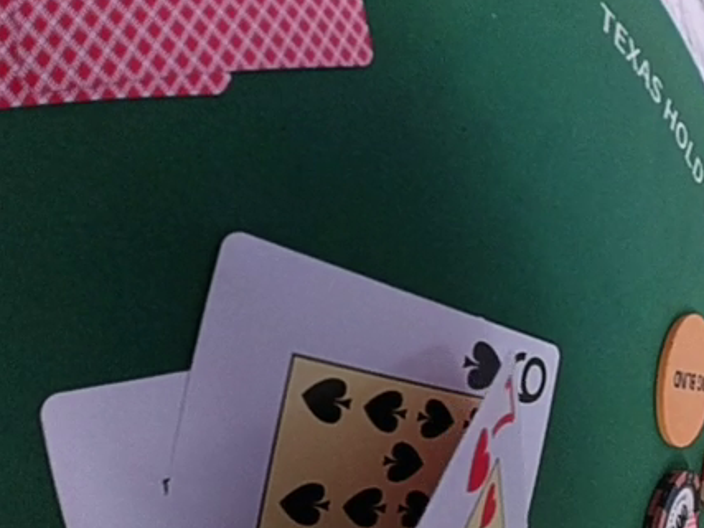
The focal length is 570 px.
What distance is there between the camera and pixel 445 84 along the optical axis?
11.5 centimetres

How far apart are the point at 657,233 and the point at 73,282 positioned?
0.555 feet

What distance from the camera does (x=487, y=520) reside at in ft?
0.315

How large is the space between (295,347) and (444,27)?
0.075 metres

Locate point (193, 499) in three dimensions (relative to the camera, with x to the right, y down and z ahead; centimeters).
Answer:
(-2.5, 3.6, 8.1)

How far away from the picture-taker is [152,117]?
3.19 inches

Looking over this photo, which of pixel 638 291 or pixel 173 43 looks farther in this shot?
pixel 638 291

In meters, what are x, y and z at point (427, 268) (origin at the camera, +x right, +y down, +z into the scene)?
(0.015, 0.001, 0.110)

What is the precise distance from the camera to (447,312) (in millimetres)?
112

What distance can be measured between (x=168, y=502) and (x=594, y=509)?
12.3cm

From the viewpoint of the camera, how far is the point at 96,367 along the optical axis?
2.93 inches

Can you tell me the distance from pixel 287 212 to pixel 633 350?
0.396 ft

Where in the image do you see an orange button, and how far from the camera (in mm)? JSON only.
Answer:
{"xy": [688, 381], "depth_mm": 175}

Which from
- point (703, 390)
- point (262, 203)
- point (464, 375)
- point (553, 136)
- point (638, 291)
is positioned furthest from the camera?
point (703, 390)

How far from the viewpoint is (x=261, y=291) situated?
0.295ft

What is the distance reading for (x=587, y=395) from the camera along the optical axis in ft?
0.462

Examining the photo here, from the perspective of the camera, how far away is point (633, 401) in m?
0.157

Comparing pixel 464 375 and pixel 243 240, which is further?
pixel 464 375
